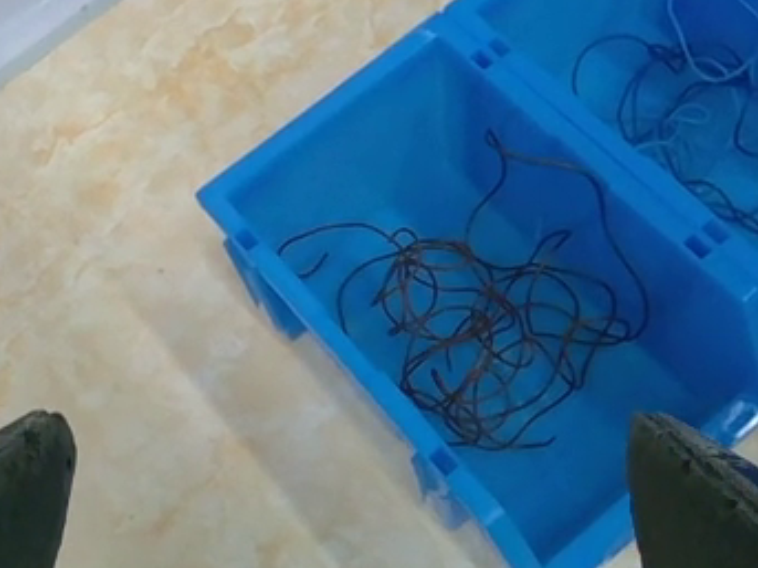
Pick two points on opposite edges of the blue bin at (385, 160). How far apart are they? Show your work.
Physical span ≈ 15.0 cm
Edge pixels: (376, 400), (633, 178)
Span in the image = √((633 − 376)² + (400 − 178)²) = 340 px
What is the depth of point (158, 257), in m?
0.568
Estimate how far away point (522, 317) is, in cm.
51.1
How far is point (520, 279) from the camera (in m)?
0.517
